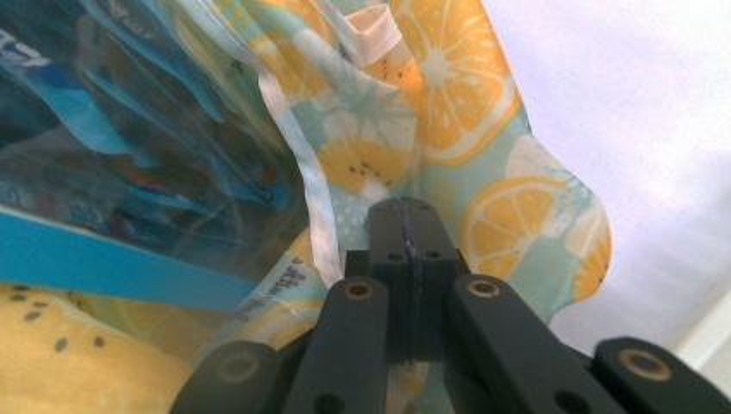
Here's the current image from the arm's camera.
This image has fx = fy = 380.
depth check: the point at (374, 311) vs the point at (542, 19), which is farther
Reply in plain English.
My answer is the point at (542, 19).
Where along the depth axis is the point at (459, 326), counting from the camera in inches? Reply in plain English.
Approximately 2.6 inches.
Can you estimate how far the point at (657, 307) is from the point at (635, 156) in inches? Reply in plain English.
Best guess: 1.9 inches.
